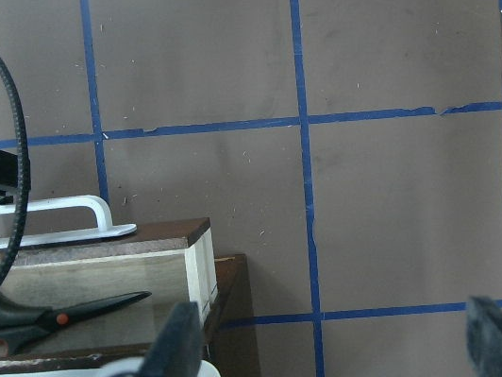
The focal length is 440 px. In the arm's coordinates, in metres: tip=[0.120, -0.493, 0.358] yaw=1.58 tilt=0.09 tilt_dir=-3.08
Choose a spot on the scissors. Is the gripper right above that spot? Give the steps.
Scissors: at (19, 324)
Spot straight below the gripper: (312, 195)
Error right in the picture ≈ -0.253 m
Error up in the picture ≈ -0.088 m
Picture right, in the arm's axes = (cos(yaw), sin(yaw)) = (cos(1.58), sin(1.58)) = (-0.009, 1.000)
Picture up, in the arm's axes = (-sin(yaw), cos(yaw)) = (-1.000, -0.009)
Move = error right × picture right + error up × picture up = -0.253 × (-0.009, 1.000) + (-0.088) × (-1.000, -0.009) = (0.090, -0.252) m
Target = tip + move = (0.120, -0.493) + (0.090, -0.252) = (0.210, -0.745) m
Distance to move = √(0.090² + (-0.252)²) = 0.268 m
Lined up (within 0.02 m)? 0.268 ≥ 0.02, so no
